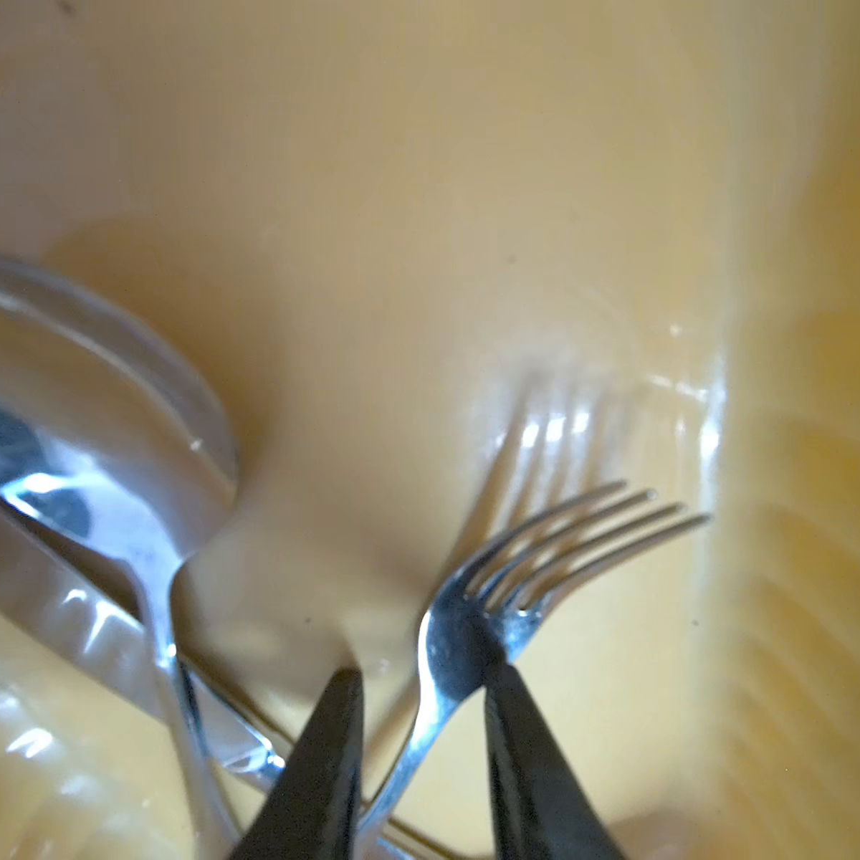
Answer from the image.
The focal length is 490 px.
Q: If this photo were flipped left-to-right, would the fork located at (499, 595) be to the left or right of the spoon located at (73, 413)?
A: left
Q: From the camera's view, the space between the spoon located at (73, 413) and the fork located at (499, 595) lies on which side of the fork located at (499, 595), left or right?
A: left
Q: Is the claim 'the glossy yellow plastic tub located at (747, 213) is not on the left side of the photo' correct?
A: yes
